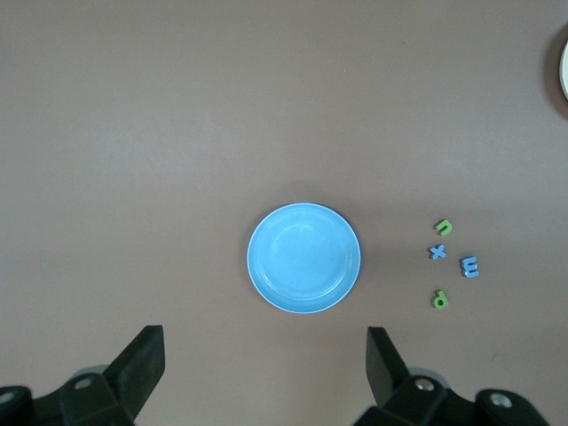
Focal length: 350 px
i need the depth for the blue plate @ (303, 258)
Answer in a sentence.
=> The distance from the camera to the blue plate @ (303, 258) is 0.627 m.
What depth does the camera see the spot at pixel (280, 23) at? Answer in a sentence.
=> The spot at pixel (280, 23) appears at a camera distance of 0.586 m.
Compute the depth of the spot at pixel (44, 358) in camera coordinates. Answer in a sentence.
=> The spot at pixel (44, 358) has a depth from the camera of 0.660 m.
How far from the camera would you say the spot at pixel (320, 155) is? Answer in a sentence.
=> The camera sees the spot at pixel (320, 155) at a depth of 0.612 m.
